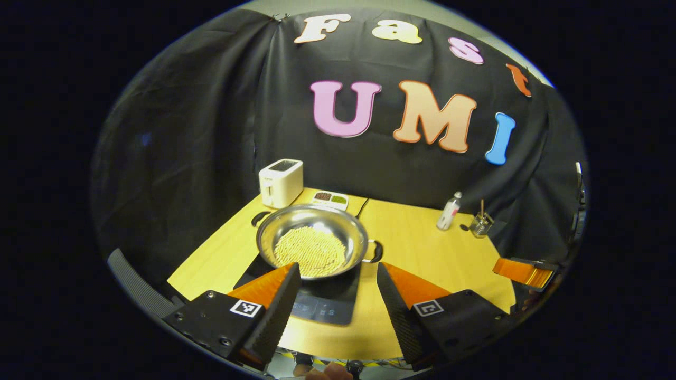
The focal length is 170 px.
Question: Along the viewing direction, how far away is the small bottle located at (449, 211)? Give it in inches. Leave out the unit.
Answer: 20.8

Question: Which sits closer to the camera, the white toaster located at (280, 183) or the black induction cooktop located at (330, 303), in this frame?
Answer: black induction cooktop

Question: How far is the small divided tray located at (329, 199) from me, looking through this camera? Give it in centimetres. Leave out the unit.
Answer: 71.8

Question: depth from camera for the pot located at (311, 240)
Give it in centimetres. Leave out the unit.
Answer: 44.4

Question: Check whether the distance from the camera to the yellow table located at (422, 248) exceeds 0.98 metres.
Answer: No.

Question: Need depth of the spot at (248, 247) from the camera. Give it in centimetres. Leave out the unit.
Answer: 42.7

